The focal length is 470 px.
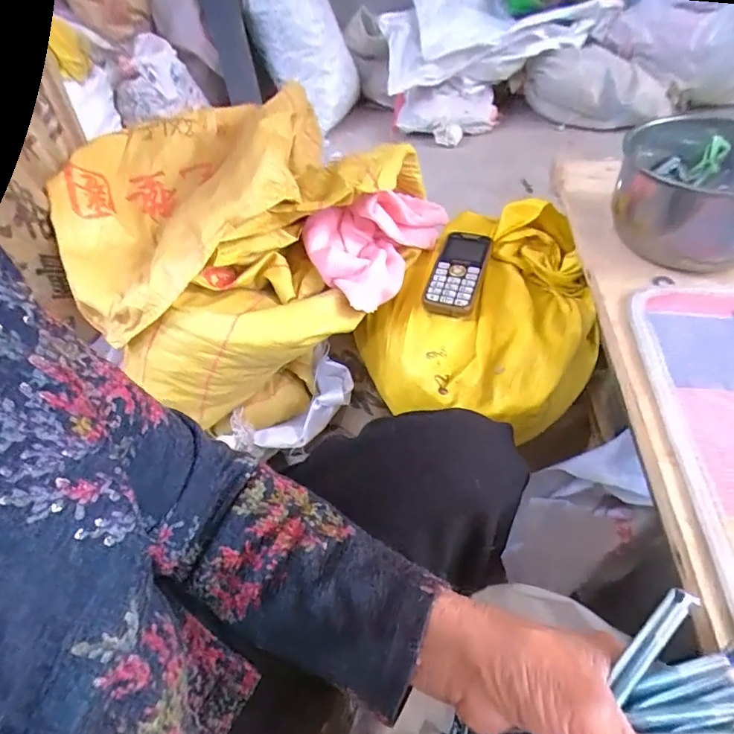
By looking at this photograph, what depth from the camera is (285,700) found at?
0.38 m

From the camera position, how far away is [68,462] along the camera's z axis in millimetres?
214

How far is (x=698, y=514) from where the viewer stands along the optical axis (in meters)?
0.30

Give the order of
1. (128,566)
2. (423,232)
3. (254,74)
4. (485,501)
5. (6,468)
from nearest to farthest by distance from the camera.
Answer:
(6,468) < (128,566) < (485,501) < (423,232) < (254,74)

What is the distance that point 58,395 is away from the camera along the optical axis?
0.683 feet

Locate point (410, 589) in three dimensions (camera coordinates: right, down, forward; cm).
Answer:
(2.5, 12.8, 26.7)

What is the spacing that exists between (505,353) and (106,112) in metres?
1.82

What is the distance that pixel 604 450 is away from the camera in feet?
1.72

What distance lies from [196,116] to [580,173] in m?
0.52

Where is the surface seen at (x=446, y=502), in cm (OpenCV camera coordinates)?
(6.0, 10.3, 35.3)

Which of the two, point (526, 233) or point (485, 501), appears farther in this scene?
point (526, 233)

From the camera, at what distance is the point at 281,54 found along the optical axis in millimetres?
1468

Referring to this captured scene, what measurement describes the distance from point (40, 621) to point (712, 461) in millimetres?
394

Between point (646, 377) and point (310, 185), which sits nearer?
point (646, 377)

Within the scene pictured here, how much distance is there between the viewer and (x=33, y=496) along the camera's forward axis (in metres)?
0.20

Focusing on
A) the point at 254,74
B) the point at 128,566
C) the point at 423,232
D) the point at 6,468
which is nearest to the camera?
the point at 6,468

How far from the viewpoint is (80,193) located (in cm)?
52.7

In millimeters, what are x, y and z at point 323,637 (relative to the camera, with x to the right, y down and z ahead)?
(-27, 167, 288)

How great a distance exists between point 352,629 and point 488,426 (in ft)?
0.62

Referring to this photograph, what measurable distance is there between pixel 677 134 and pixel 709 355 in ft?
1.04

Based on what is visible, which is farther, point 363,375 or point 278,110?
point 363,375

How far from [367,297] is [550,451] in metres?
0.37

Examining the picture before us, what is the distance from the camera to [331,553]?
0.964ft
